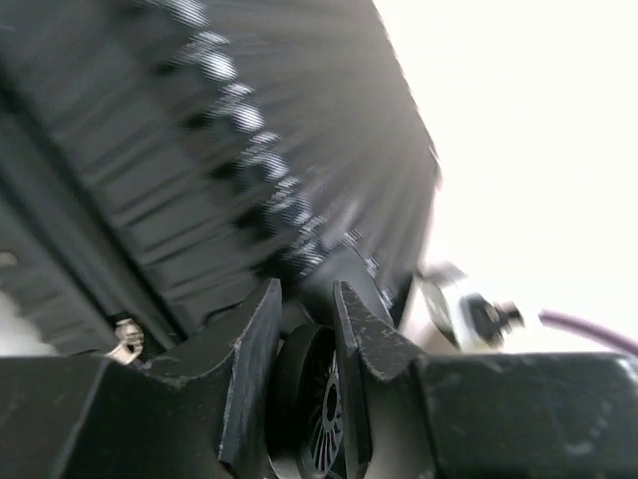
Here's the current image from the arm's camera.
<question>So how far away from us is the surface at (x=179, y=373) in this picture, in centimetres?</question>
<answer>6.3 cm.</answer>
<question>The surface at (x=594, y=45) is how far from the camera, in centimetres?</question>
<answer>57.8 cm.</answer>
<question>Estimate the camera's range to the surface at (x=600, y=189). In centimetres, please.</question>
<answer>60.8 cm.</answer>
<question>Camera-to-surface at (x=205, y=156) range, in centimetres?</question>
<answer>13.4 cm.</answer>
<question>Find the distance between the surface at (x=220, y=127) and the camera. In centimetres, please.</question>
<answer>13.2 cm.</answer>
